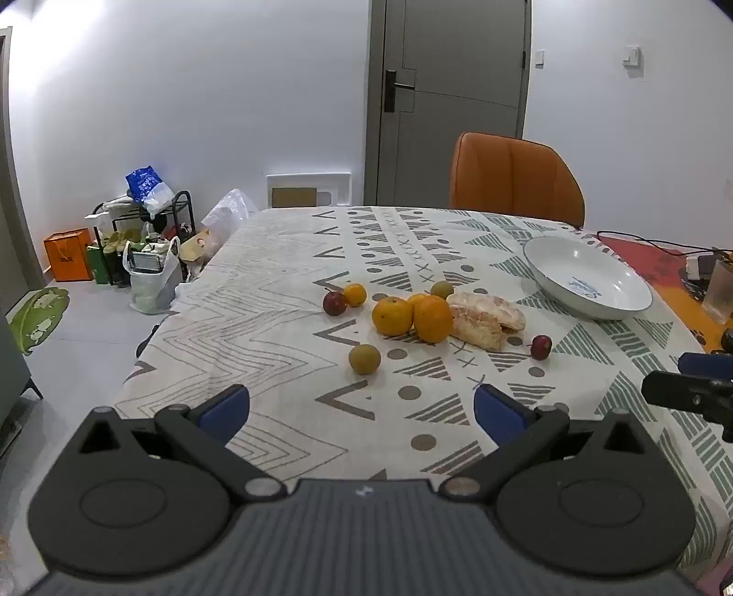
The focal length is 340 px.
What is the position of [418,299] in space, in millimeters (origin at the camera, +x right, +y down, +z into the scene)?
(52, -6, 320)

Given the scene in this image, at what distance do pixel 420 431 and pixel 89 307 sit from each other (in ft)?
6.951

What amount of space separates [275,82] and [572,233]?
61.43 inches

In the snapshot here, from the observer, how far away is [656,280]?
19.08 inches

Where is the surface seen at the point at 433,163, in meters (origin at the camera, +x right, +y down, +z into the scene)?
(0.376, -0.774, 1.714)

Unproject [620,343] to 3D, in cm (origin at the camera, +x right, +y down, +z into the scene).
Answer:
(30.5, 4.4, 31.9)

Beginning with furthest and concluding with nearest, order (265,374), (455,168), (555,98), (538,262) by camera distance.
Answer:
(555,98)
(455,168)
(538,262)
(265,374)

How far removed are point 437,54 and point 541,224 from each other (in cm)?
135.0

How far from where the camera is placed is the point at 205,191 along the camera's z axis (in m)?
1.704

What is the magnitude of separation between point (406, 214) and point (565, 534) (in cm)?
61.8

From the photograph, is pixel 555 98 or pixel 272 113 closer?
pixel 555 98

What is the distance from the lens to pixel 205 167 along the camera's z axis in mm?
1629

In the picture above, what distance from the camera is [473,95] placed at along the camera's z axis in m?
1.507

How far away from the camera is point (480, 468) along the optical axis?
0.213 ft

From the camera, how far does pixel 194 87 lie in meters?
1.375

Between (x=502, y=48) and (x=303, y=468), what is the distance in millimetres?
2048

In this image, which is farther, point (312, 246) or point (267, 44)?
point (267, 44)

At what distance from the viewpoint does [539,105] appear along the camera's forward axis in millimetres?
1393

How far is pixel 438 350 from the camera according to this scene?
12.23 inches

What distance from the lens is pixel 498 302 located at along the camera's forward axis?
34.8 cm

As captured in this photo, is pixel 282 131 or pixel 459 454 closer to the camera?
pixel 459 454

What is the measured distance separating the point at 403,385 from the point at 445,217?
16.76 inches

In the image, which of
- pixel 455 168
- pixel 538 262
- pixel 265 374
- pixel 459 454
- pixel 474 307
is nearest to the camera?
pixel 459 454
